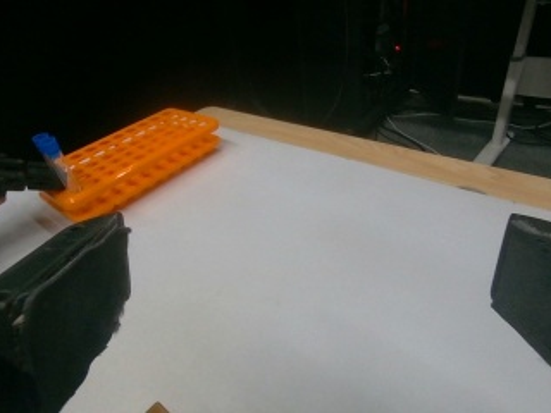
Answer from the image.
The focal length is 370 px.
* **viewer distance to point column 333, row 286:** 13.1 inches
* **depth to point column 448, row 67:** 62.5 inches
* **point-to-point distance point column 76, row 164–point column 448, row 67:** 62.1 inches
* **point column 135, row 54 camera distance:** 49.6 inches
